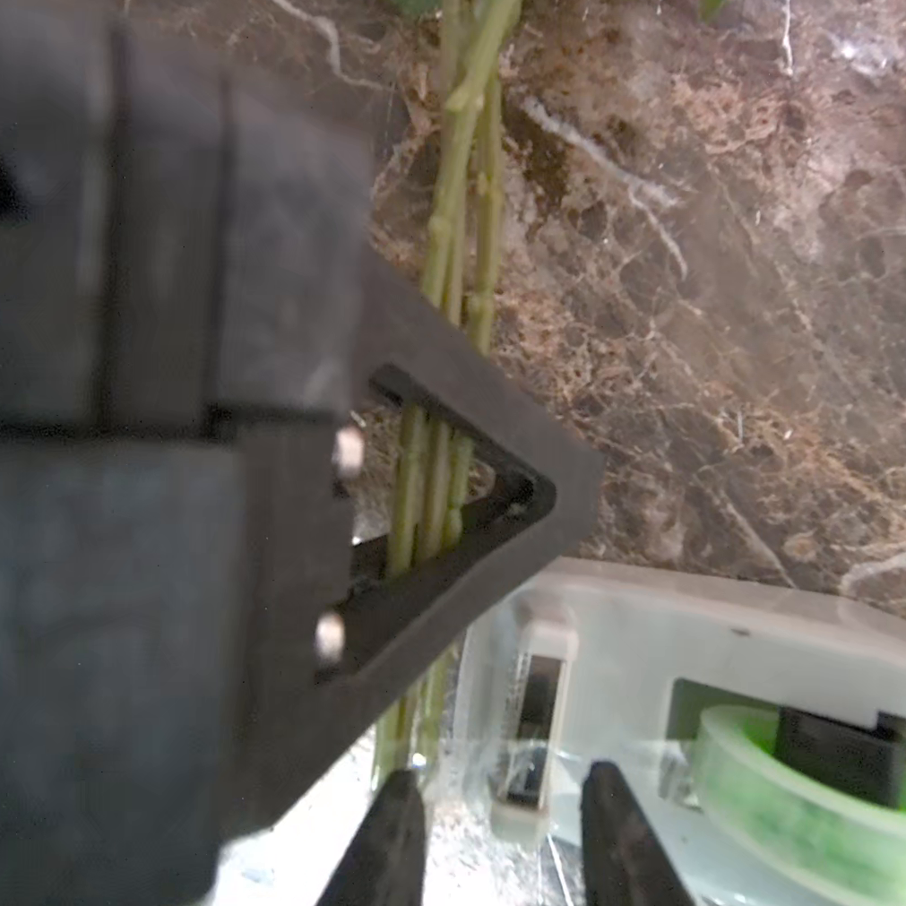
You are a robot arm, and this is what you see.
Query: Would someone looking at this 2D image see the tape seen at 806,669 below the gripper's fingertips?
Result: No
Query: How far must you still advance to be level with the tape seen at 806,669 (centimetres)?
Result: 2.4 centimetres
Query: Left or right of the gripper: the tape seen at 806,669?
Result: Right
